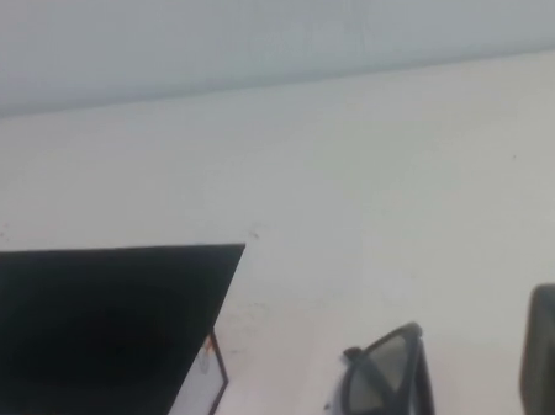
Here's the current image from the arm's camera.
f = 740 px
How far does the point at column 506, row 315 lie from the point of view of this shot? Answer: 39.9 cm.
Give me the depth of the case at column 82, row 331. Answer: 39.0 cm.
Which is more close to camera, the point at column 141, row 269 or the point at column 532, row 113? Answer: The point at column 141, row 269.
